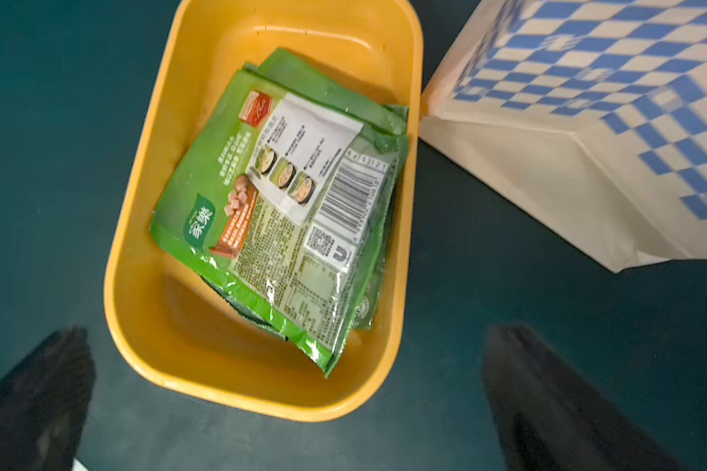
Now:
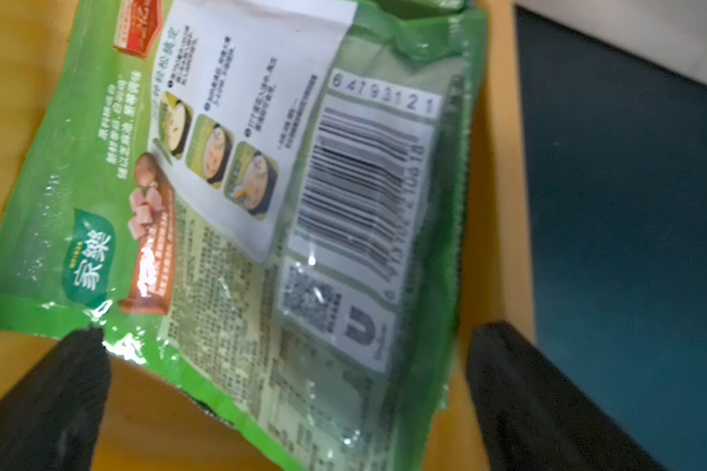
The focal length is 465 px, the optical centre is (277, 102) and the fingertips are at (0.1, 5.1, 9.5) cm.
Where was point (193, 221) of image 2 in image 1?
[267, 205]
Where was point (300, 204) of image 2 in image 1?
[323, 200]
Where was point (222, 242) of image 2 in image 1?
[281, 216]
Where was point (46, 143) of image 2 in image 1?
[190, 158]
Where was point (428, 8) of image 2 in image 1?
[389, 132]
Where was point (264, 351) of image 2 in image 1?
[290, 269]
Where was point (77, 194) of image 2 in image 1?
[199, 187]
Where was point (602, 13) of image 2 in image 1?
[469, 158]
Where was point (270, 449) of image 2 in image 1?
[281, 323]
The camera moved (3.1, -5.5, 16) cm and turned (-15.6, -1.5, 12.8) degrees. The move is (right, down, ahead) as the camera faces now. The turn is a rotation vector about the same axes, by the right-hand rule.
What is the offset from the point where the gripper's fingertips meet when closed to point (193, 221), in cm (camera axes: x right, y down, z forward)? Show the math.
In image 1: (267, 205)
Lens distortion: small
Corrected for the turn = (267, 205) rotated by (15.6, 1.5, -12.8) degrees = (288, 76)
Shift in y = 76 - 221 = -145 px
Pixels from centre = 76 - 102 = -26 px
Depth = (focal length * move down - pixels from centre * move ahead) / shift = (465 * (-5.5) - (-26) * 16) / (-145) = (-2557.5 - (-416)) / (-145) = -2141.5 / (-145) = 14.8 cm
Right of the camera ~ -2.7 cm
Down from the camera ~ 3.5 cm
From the fingertips = (right, down, depth) - fingertips = (-2.7, 3.5, 14.8) - (0.1, 5.1, 9.5) = (-2.8, -1.6, 5.3) cm
If I closed now, would that point be between the fingertips? no
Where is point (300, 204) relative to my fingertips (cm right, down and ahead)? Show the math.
In image 1: (323, 200)
Lens distortion: small
Corrected for the turn = (323, 200) rotated by (15.6, 1.5, -12.8) degrees = (341, 59)
Shift in y = 59 - 204 = -145 px
Pixels from centre = 59 - 102 = -43 px
Depth = (focal length * move down - pixels from centre * move ahead) / shift = (465 * (-5.5) - (-43) * 16) / (-145) = (-2557.5 - (-688)) / (-145) = -1869.5 / (-145) = 12.9 cm
Right of the camera ~ 0.6 cm
Down from the camera ~ 2.6 cm
From the fingertips = (right, down, depth) - fingertips = (0.6, 2.6, 12.9) - (0.1, 5.1, 9.5) = (0.5, -2.5, 3.4) cm
If I closed now, would that point be between the fingertips? no
